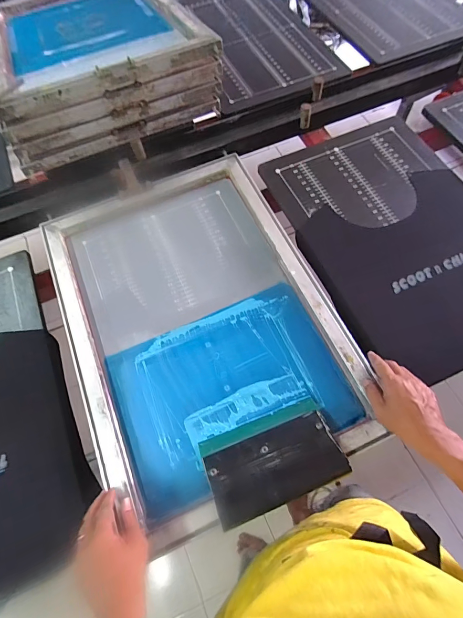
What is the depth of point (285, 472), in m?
0.51
